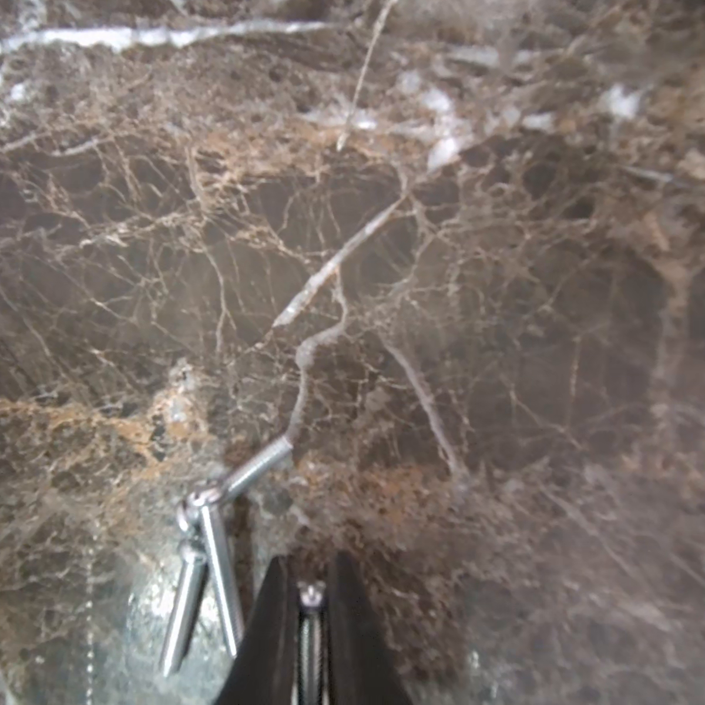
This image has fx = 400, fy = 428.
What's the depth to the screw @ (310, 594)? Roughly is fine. About 9 centimetres.
